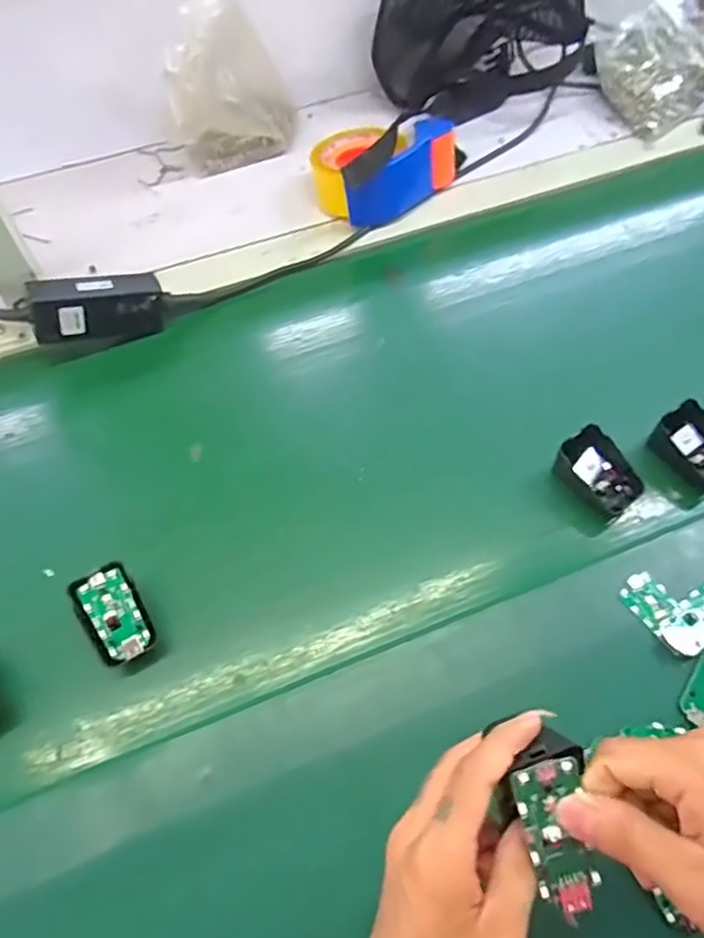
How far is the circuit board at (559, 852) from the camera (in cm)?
28.5
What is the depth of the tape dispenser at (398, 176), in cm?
69.4
